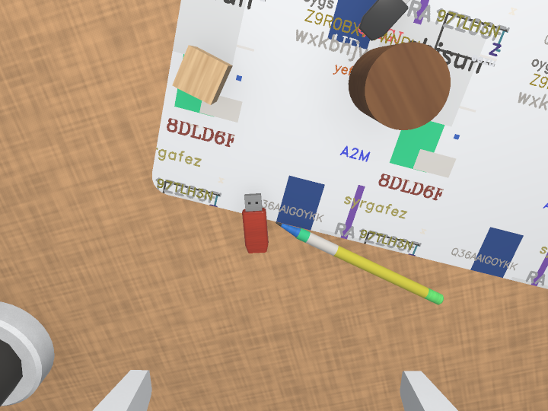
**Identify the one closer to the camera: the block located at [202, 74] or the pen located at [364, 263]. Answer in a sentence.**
Comparing the block located at [202, 74] with the pen located at [364, 263], the nearer to the camera is the block.

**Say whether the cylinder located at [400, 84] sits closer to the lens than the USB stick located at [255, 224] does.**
Yes

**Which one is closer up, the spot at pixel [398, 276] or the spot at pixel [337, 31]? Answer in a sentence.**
Measured from the camera, the closer of the spot at pixel [398, 276] and the spot at pixel [337, 31] is the spot at pixel [337, 31].

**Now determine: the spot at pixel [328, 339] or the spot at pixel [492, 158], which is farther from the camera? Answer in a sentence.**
Of the spot at pixel [328, 339] and the spot at pixel [492, 158], the more remote from the camera is the spot at pixel [328, 339].

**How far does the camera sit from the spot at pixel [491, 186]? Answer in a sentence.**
The camera is separated from the spot at pixel [491, 186] by 29.7 centimetres.

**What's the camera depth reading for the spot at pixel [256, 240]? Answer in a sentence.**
The camera depth at the spot at pixel [256, 240] is 30.4 centimetres.

